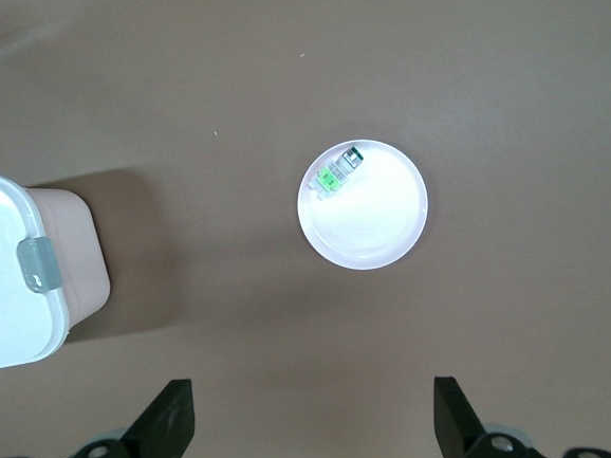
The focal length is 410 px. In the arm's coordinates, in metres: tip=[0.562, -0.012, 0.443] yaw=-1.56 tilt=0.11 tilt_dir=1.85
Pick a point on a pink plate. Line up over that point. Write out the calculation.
Pink plate: pixel (370, 218)
Where the gripper would land: (361, 233)
Error right in the image ≈ 0.013 m
Error up in the image ≈ 0.022 m
Image right, in the arm's axes = (cos(yaw), sin(yaw)) = (cos(-1.56), sin(-1.56)) = (0.011, -1.000)
Image up, in the arm's axes = (-sin(yaw), cos(yaw)) = (1.000, 0.011)
Move = error right × image right + error up × image up = 0.013 × (0.011, -1.000) + 0.022 × (1.000, 0.011) = (0.022, -0.013) m
Goal = tip + move = (0.562, -0.012) + (0.022, -0.013) = (0.584, -0.025) m
Distance to move = √(0.022² + (-0.013)²) = 0.026 m
Already lined up (within 0.02 m)? 0.026 ≥ 0.02, so no
